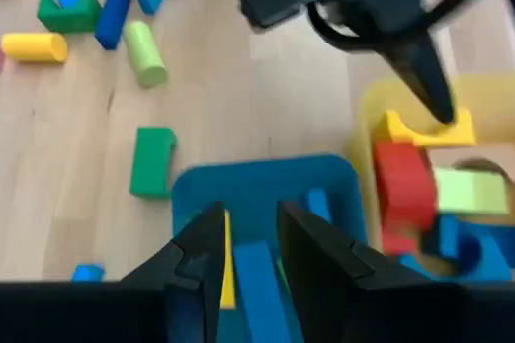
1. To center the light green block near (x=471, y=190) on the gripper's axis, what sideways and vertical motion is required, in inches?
right: 6.6 in and down: 1.6 in
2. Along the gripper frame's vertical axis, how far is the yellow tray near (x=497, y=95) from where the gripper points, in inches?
up: 0.8 in
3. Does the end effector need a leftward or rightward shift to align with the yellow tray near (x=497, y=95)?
right
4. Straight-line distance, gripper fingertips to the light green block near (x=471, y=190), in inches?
around 8.0 in
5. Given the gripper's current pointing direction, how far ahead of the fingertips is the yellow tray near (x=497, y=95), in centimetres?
around 14.5 cm
